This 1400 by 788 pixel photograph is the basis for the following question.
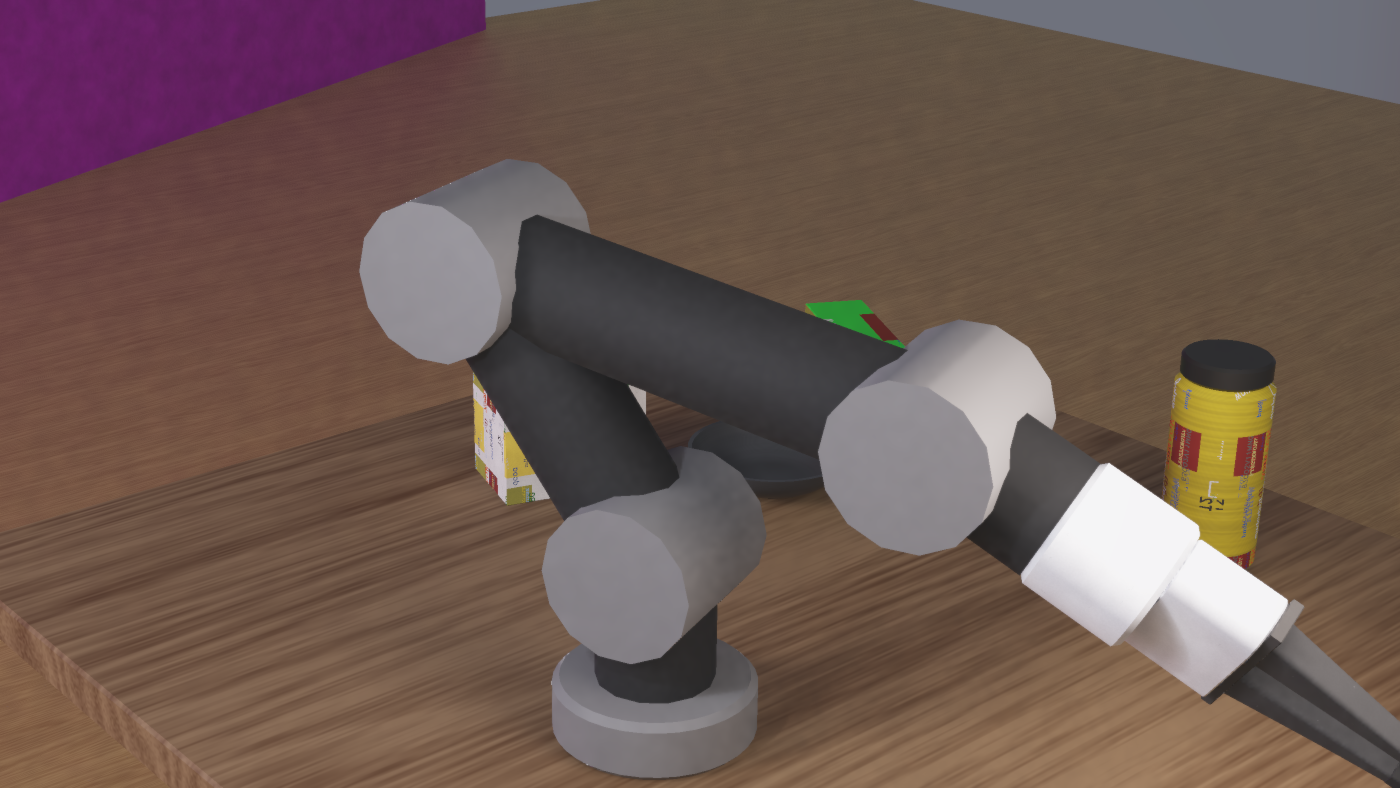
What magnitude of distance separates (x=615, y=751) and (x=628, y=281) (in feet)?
0.827

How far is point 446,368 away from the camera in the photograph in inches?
150.33

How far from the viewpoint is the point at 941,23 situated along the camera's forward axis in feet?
22.342

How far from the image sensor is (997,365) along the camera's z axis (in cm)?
97.2

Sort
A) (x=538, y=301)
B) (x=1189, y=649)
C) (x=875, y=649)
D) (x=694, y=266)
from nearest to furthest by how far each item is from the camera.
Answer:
(x=1189, y=649), (x=538, y=301), (x=875, y=649), (x=694, y=266)

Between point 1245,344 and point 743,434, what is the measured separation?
36.7 centimetres

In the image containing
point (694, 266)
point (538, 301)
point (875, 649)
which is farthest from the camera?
point (694, 266)

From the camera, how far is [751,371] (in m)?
0.988

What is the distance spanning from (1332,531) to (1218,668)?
0.478 meters

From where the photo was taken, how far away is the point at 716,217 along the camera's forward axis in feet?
15.531

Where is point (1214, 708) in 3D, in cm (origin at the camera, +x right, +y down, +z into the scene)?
(29.3, 17.9, 116.5)

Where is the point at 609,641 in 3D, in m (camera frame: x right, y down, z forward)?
(-0.047, 0.129, 1.069)

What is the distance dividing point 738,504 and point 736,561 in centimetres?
3.2

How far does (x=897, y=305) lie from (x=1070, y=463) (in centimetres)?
325.0

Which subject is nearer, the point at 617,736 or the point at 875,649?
the point at 617,736

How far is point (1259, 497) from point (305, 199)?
3.777m

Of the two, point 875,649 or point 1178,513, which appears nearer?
point 1178,513

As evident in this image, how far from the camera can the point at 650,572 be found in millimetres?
1042

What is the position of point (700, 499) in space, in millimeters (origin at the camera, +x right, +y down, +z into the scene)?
(0, 55, 1074)

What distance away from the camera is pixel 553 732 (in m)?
1.130

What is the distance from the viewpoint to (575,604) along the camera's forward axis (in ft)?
3.516

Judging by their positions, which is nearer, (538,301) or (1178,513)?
(1178,513)

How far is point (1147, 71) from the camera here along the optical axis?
619.8cm
